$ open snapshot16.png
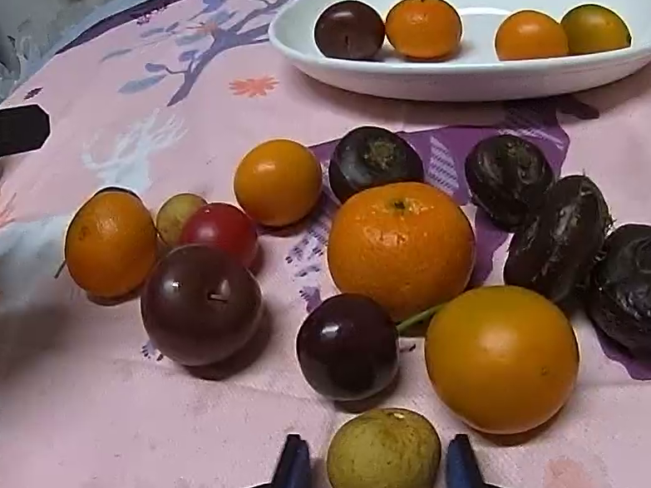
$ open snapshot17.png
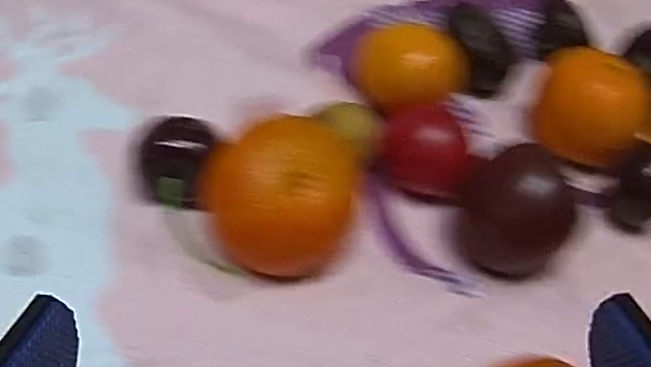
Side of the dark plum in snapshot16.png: left.
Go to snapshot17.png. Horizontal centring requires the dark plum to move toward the right.
